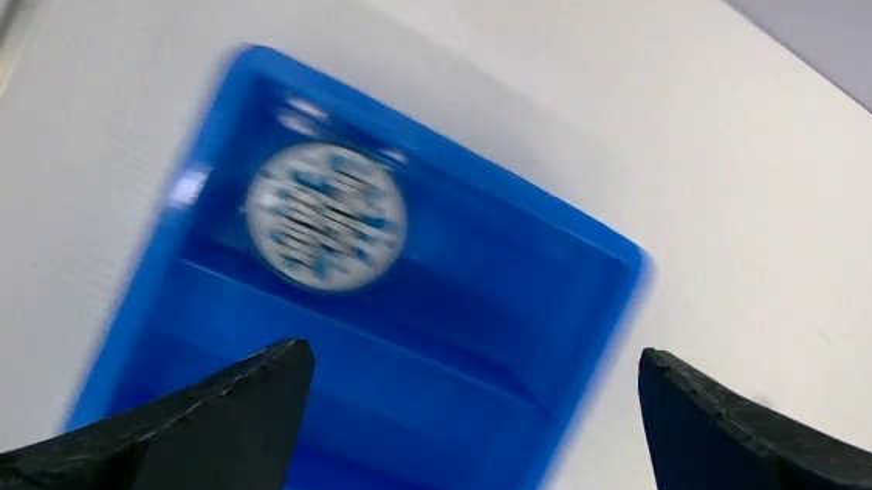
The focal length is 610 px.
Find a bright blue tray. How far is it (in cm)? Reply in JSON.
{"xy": [456, 362], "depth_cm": 33.5}
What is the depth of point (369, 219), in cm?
25.4
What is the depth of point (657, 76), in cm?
35.5
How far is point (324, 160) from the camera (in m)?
0.246
